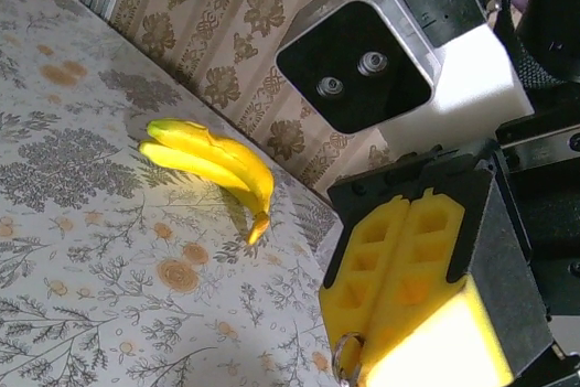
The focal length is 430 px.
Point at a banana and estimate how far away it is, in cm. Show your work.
Position in the image: (183, 146)
Edge pixels: (159, 120), (267, 211)
Size in pixels = √((267 - 159)² + (211 - 120)²) = 141 px
True size ≈ 15.3 cm
Distance = focal length × true size / size in pixels = 430 × 15.3 / 141 = 46.7 cm
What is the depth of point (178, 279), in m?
0.394
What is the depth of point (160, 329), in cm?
34.5
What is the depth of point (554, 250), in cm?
14.1
